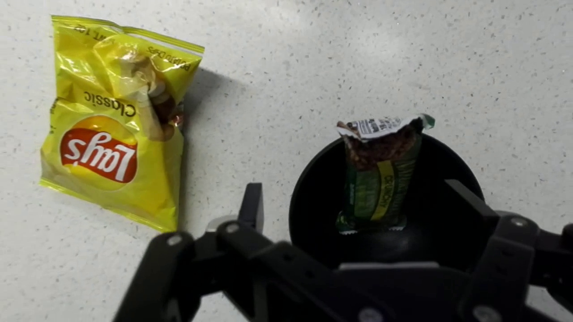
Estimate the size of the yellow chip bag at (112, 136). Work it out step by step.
Actual span ~ 14.3 cm
Edges: (102, 206), (129, 27)
Span in pixels = sqrt((129 - 102)**2 + (206 - 27)**2) = 181 px
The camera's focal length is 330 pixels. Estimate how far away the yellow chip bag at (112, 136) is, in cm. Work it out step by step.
Depth = focal length * actual span / span in pixels = 330 * 14.3 / 181 = 26.1 cm
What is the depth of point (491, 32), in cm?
24.7
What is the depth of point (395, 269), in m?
0.097
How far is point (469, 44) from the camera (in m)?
0.250
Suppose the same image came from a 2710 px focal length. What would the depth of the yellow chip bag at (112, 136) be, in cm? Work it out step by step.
Depth = focal length * actual span / span in pixels = 2710 * 14.3 / 181 = 214.1 cm
